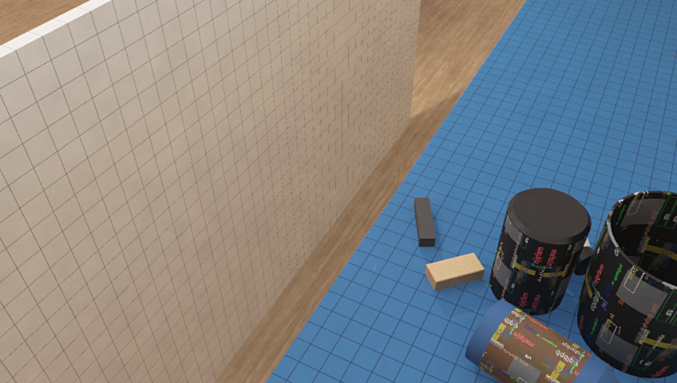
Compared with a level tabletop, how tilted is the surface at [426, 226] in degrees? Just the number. 0
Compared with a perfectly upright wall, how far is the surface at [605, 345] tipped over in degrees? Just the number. 7
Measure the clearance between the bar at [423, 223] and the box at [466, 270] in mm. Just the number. 33
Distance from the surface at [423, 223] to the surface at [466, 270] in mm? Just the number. 79
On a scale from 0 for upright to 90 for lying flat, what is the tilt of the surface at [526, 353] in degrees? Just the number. 58
